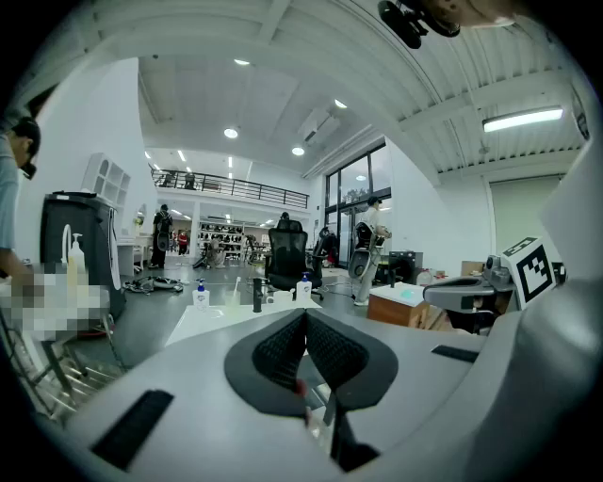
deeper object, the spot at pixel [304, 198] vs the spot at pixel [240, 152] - the spot at pixel [304, 198]
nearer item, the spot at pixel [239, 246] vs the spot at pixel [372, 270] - the spot at pixel [372, 270]
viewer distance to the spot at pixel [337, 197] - 20.0 feet
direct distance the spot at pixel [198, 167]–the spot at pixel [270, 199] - 14.5 feet
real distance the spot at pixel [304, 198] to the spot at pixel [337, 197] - 6.8 feet
